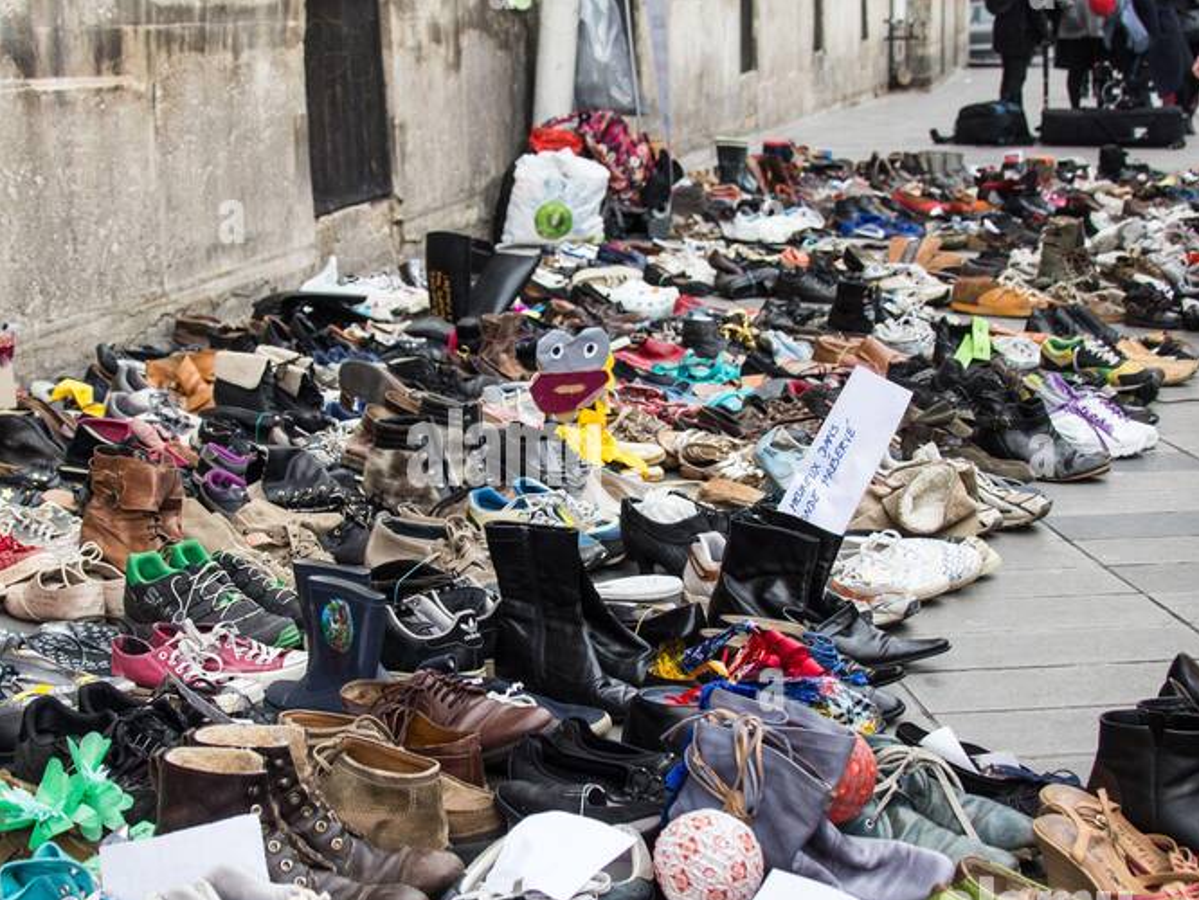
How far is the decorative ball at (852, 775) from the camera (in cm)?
339.5
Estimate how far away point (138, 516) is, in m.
5.250
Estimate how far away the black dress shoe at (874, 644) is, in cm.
454.7
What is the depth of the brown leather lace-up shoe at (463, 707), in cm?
367.8
